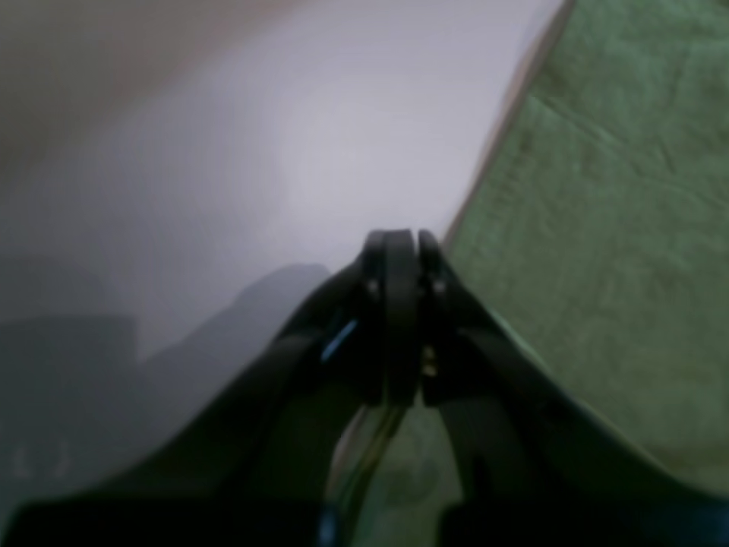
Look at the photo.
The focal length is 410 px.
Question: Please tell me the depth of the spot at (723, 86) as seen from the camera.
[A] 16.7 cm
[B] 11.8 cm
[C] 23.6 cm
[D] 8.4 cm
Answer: A

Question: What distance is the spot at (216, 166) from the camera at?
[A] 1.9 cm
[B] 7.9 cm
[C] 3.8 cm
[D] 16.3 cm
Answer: D

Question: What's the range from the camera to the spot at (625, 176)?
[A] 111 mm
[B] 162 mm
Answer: B

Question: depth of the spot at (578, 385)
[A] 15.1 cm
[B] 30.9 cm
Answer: A

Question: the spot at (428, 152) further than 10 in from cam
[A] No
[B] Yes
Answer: A

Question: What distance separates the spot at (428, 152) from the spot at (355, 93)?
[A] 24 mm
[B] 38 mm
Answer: B

